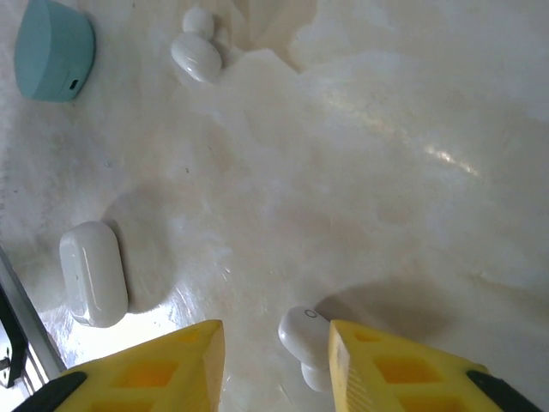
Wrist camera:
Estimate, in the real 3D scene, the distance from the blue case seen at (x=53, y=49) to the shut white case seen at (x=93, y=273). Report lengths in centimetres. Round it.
12 cm
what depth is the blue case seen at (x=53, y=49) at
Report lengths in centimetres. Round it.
17 cm
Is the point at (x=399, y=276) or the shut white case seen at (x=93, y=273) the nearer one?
The point at (x=399, y=276)
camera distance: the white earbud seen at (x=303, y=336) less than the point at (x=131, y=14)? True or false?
True
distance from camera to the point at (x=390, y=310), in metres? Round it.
0.10 m
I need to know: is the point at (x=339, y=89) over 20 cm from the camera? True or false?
False
